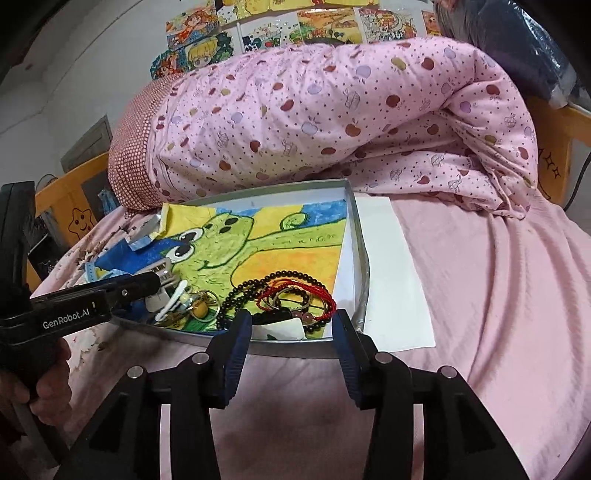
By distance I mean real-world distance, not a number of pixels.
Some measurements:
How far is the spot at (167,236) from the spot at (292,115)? Around 28.5 cm, point to point.
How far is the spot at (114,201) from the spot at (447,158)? Around 191.2 cm, point to point.
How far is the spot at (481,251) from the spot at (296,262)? Around 20.8 cm, point to point.
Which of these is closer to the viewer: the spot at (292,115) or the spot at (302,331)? The spot at (302,331) is closer.
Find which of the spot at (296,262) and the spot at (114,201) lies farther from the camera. The spot at (114,201) is further away.
